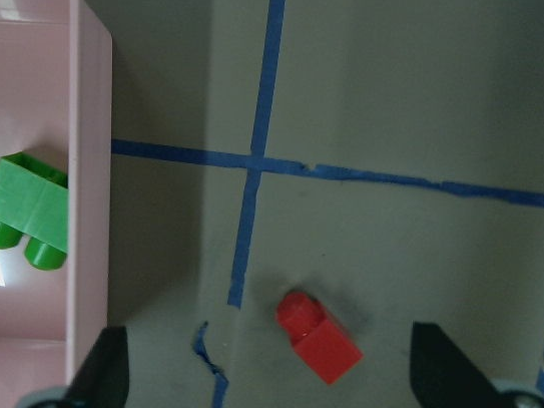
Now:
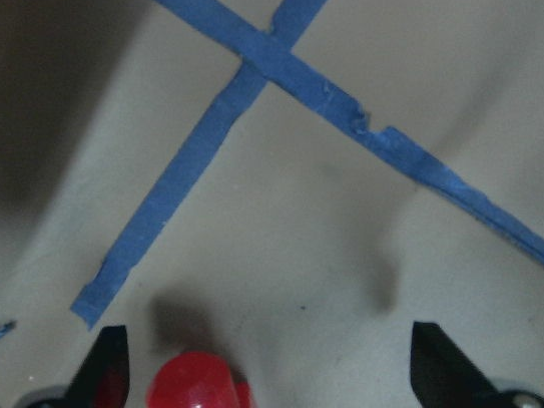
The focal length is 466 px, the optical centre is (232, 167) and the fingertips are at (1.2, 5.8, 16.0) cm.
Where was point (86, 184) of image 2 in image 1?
[211, 246]
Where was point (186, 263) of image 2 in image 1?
[266, 259]
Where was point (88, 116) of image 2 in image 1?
[199, 218]
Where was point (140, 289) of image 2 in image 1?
[252, 280]
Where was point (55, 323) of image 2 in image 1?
[224, 313]
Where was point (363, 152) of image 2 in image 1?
[312, 179]
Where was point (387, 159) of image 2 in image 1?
[323, 177]
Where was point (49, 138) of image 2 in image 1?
[188, 235]
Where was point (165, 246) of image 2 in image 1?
[253, 257]
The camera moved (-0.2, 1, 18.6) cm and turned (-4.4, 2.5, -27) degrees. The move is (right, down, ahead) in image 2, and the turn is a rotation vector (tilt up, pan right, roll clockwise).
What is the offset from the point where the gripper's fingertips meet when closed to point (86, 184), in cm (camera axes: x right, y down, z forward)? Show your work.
Same point in image 1: (211, 246)
Lens distortion: small
Without the rotation = (211, 246) rotated by (4.4, -2.5, 27) degrees = (166, 188)
Parallax in x = 166 − 86 = 80 px
Pixels from centre = 166 − 232 = -66 px
Depth = (focal length × move right − pixels from centre × move ahead) / parallax = (466 × (-0.2) − (-66) × 18.6) / 80 = (-93.2 − (-1227.6)) / 80 = 1134.4 / 80 = 14.2 cm
Right of the camera = (x − centre x) × depth / focal length = (86 − 232) × 14.2 / 466 = -4.4 cm
Down from the camera = (y − centre y) × depth / focal length = (184 − 167) × 14.2 / 466 = 0.5 cm
From the fingertips = (right, down, depth) − fingertips = (-4.4, 0.5, 14.2) − (1.2, 5.8, 16.0) = (-5.6, -5.3, -1.8) cm
If I closed now, would that point be between the fingertips? no
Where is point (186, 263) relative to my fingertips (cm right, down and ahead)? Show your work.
Same point in image 1: (266, 259)
Lens distortion: small
Without the rotation = (266, 259) rotated by (4.4, -2.5, 27) degrees = (209, 224)
Parallax in y = 224 − 263 = -39 px
Pixels from centre = 224 − 167 = 57 px
Depth = (focal length × move down − pixels from centre × move ahead) / parallax = (466 × 1 − 57 × 18.6) / (-39) = (466 − 1060.2) / (-39) = -594.2 / (-39) = 15.2 cm
Right of the camera = (x − centre x) × depth / focal length = (186 − 232) × 15.2 / 466 = -1.5 cm
Down from the camera = (y − centre y) × depth / focal length = (263 − 167) × 15.2 / 466 = 3.1 cm
From the fingertips = (right, down, depth) − fingertips = (-1.5, 3.1, 15.2) − (1.2, 5.8, 16.0) = (-2.7, -2.7, -0.8) cm
If I closed now, would that point be between the fingertips? no
